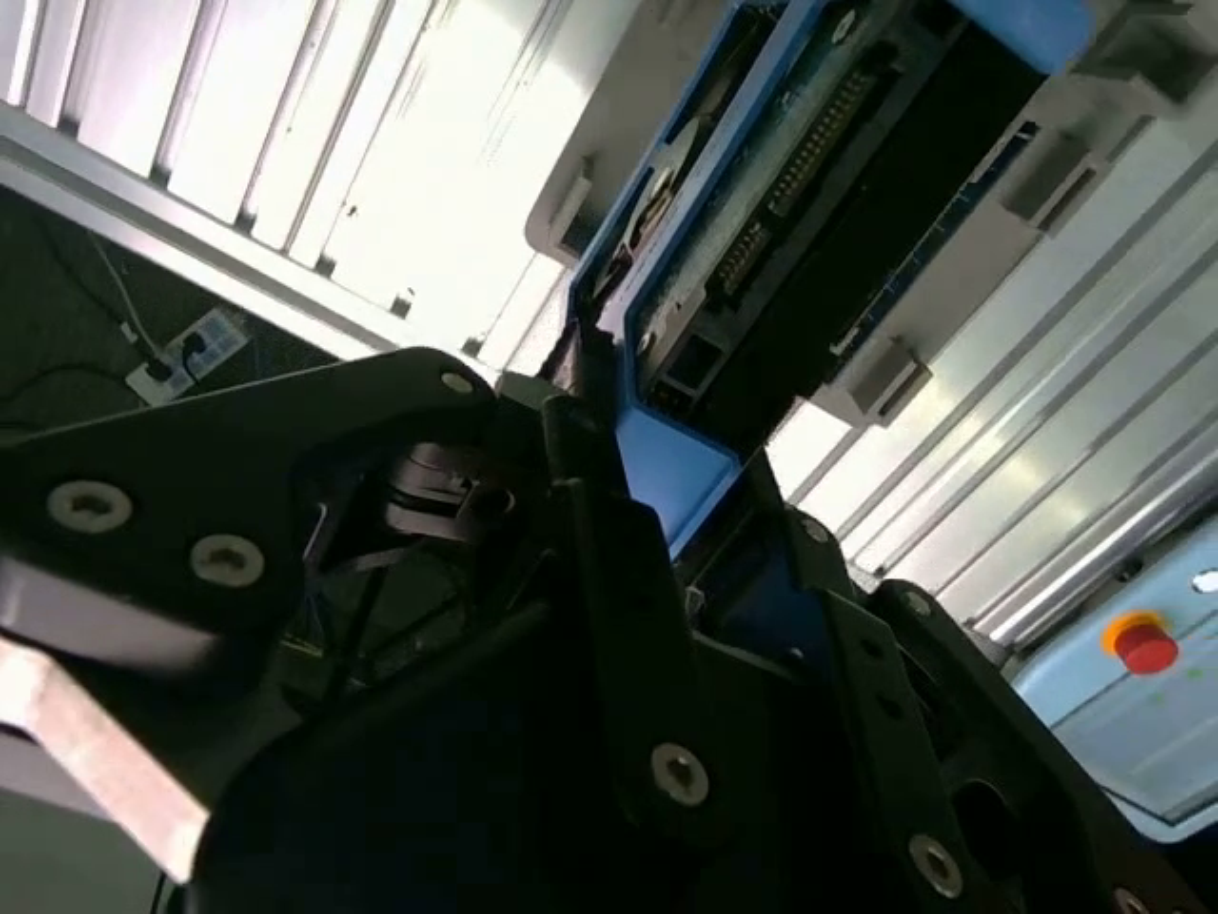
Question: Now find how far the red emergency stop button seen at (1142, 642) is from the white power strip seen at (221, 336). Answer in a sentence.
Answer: The Euclidean distance from the white power strip seen at (221, 336) to the red emergency stop button seen at (1142, 642) measures 127.3 centimetres.

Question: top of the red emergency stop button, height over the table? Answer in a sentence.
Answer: The top of the red emergency stop button is 5.3 centimetres above the table.

